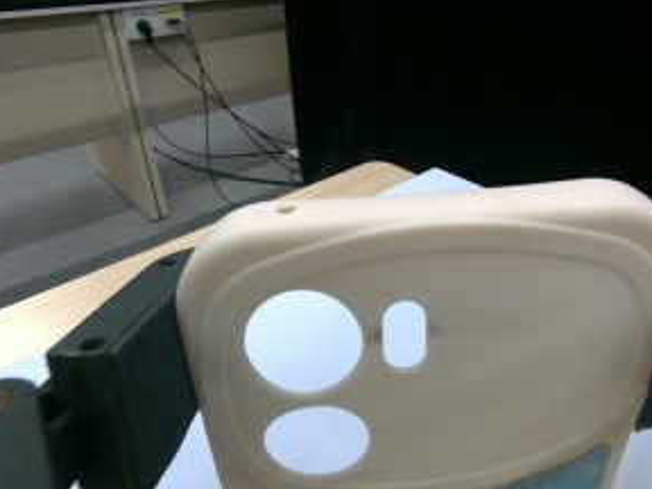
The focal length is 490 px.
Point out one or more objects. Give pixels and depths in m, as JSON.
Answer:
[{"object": "phone case", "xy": [438, 347], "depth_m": 0.080}]

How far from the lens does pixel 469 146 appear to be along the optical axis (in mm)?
1177

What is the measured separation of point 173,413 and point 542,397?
6.2 cm

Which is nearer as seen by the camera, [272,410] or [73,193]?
[272,410]

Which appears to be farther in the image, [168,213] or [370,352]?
[168,213]

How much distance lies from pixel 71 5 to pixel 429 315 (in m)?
1.155

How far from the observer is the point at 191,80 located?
155.2 cm

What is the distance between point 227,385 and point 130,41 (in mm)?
1602

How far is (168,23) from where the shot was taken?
147.2cm

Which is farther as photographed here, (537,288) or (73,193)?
(73,193)

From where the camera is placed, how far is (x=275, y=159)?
2.117 m

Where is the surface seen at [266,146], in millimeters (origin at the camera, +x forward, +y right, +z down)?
(2227, -259, -439)

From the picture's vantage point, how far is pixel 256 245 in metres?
0.074

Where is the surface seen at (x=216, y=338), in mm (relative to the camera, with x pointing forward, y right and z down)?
(80, -17, 15)

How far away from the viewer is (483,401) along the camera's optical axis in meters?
0.084

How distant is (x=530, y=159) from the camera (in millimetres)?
1036

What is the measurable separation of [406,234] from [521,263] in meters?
0.019

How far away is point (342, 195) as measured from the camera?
571 mm
